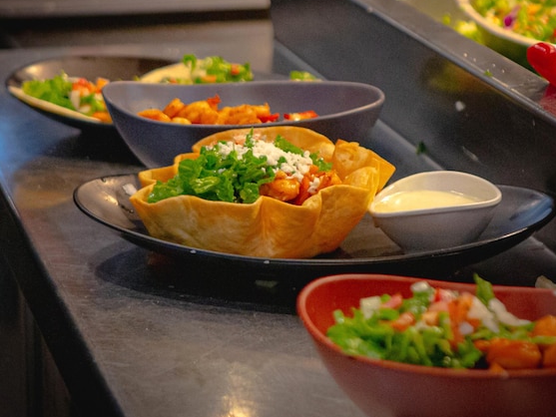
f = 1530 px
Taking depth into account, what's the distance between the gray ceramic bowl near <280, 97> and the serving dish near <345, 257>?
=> around 267 millimetres
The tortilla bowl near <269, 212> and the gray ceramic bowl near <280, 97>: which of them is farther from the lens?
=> the gray ceramic bowl
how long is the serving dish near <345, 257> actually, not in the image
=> around 332 millimetres
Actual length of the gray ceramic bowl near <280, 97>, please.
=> around 230 millimetres
